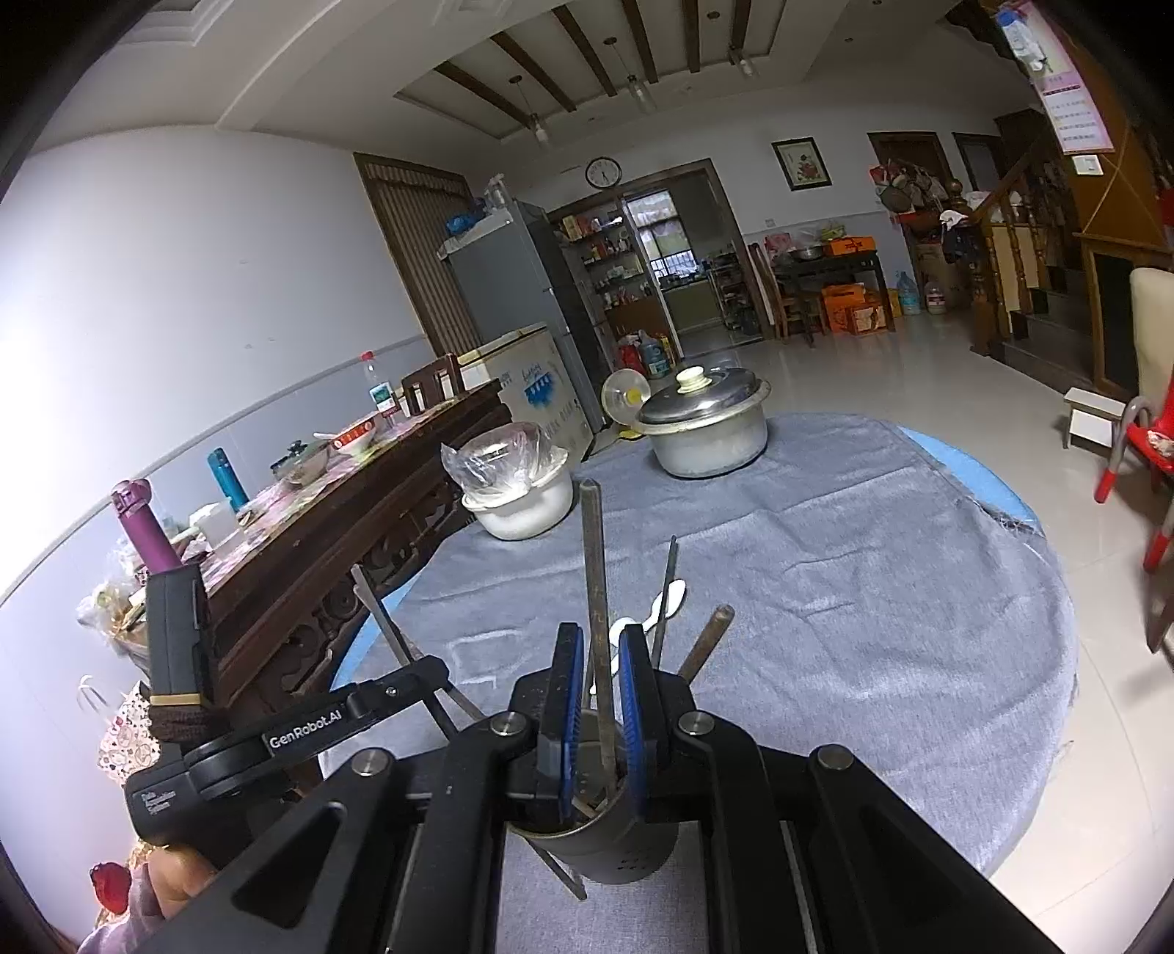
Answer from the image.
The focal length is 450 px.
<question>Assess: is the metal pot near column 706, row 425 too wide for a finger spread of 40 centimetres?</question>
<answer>No.</answer>
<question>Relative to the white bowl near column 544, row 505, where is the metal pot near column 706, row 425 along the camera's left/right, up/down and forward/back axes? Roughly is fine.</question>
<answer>Right: 22 centimetres, up: 10 centimetres and back: 8 centimetres.</answer>
